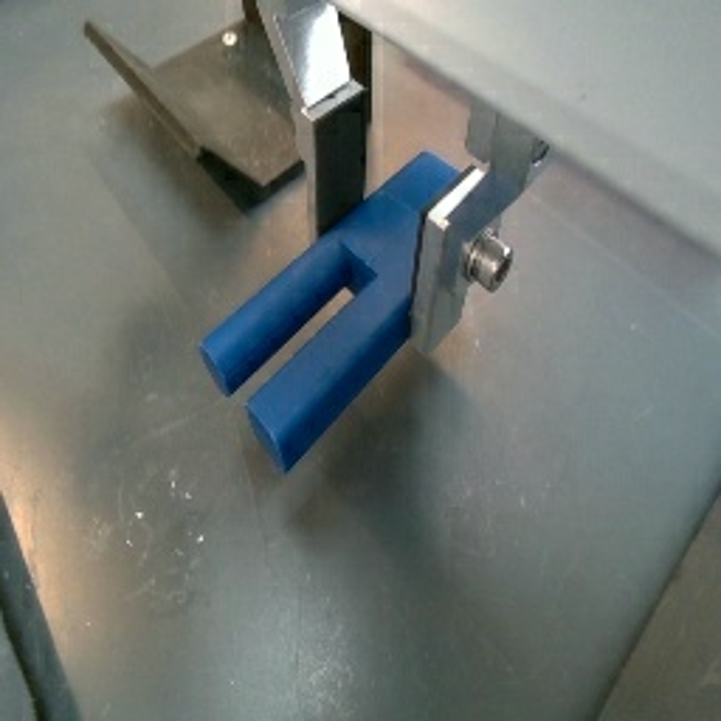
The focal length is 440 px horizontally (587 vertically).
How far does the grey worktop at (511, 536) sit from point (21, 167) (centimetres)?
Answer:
around 28.5 centimetres
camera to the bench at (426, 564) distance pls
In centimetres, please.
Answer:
around 14.5 centimetres
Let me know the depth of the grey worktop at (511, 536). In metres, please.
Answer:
around 0.149 metres
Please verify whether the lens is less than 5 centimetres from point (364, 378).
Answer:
no
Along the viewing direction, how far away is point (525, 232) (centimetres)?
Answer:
around 21.3 centimetres
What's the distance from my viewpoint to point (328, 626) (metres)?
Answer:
around 0.138 metres
